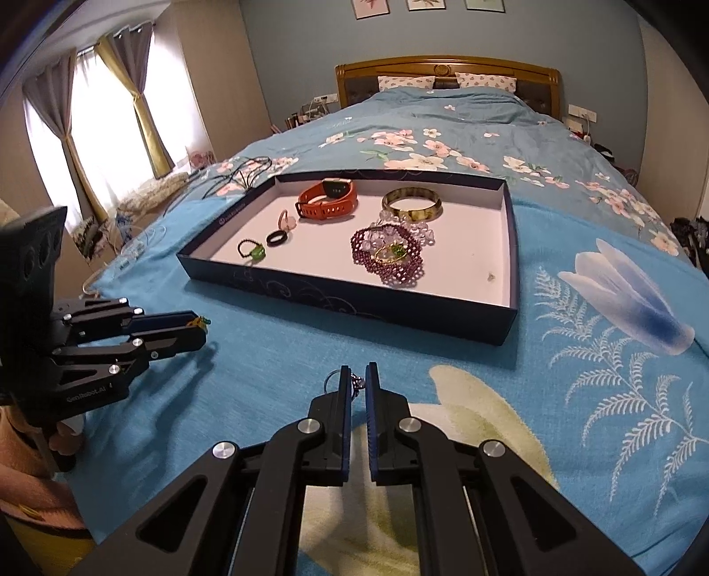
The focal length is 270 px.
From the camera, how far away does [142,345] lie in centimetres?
12.4

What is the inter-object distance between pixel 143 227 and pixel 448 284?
2.270 meters

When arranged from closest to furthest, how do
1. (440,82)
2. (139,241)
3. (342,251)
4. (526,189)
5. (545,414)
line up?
(545,414)
(342,251)
(139,241)
(526,189)
(440,82)

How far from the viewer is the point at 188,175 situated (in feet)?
6.139

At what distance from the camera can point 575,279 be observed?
0.164 metres

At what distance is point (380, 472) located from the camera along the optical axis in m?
0.066

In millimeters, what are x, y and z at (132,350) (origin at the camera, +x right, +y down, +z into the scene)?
(-129, 25, 116)

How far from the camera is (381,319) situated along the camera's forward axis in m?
0.171

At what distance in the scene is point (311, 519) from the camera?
9.7cm

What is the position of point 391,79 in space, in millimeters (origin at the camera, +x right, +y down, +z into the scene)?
(269, -1702, 1498)

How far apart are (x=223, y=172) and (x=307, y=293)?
1.033m

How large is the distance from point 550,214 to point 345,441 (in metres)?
0.289

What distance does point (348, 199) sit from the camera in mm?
271

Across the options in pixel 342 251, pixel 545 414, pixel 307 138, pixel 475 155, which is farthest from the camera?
pixel 307 138

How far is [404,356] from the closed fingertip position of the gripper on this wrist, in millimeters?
37

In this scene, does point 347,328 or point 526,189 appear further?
point 526,189

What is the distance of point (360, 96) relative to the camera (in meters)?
1.755

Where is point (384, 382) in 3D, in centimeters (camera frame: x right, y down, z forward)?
(1.6, 4.1, 14.4)

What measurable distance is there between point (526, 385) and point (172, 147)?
2.928m

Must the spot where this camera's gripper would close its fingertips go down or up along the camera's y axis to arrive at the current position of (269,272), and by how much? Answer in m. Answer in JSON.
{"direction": "up", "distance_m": 0.060}

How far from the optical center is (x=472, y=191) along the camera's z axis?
0.819ft

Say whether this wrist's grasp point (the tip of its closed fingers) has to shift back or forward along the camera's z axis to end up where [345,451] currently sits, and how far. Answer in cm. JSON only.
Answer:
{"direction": "back", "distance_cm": 5.7}

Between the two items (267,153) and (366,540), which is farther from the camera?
(267,153)

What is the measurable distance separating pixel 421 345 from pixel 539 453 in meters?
0.093

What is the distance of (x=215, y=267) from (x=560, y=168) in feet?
2.920

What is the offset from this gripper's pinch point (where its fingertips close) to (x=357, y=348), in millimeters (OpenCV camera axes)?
(0, -12, 33)

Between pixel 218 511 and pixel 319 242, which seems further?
pixel 319 242
